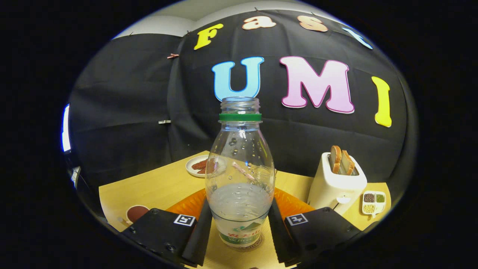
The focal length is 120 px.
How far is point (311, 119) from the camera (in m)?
0.445
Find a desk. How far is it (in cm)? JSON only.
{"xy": [157, 186], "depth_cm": 36.4}
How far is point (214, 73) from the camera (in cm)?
62.6
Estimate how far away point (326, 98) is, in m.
0.389
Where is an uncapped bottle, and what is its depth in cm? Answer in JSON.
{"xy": [240, 176], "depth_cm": 8.4}
